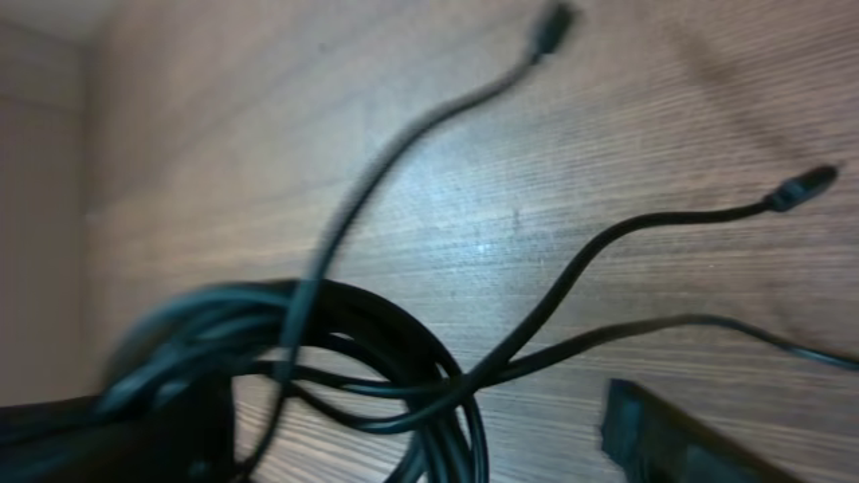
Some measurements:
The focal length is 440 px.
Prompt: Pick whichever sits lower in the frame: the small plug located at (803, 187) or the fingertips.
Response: the fingertips

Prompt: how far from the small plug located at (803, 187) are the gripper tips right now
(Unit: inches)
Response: 6.2 inches

